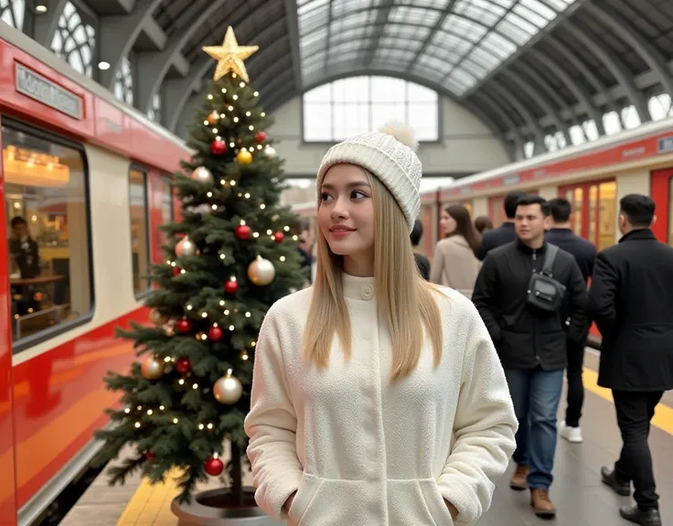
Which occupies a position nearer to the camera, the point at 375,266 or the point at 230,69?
the point at 375,266

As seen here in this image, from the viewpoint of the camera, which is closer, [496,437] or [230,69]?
[496,437]

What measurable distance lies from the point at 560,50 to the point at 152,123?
80.4 ft

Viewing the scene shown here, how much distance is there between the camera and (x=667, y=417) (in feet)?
20.7

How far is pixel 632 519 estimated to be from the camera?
4.23 meters

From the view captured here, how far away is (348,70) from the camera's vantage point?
43.8 m

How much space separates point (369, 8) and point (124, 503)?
31200 mm

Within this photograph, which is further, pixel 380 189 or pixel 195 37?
pixel 195 37

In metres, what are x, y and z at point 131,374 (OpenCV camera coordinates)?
(-1.11, 0.60, 4.12)

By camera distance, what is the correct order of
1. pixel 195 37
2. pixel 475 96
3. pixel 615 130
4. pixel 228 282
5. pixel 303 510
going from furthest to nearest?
pixel 475 96 > pixel 615 130 > pixel 195 37 > pixel 228 282 > pixel 303 510

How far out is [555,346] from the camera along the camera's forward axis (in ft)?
14.4

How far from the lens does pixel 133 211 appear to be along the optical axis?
696cm

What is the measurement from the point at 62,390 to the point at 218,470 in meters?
1.27

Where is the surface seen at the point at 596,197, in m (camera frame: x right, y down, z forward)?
(3.22, -0.82, 9.46)

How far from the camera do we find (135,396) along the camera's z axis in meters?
3.96

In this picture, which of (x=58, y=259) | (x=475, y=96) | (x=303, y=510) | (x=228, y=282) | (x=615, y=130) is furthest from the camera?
(x=475, y=96)

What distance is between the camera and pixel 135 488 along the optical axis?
16.4ft

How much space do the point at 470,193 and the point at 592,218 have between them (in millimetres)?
6342

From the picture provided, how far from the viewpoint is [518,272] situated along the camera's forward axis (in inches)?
174

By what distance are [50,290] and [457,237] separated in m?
3.23

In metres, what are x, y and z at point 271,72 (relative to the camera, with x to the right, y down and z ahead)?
(-2.82, -8.20, 32.94)

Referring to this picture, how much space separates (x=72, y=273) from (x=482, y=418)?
381cm

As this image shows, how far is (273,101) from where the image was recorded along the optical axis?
1590 inches
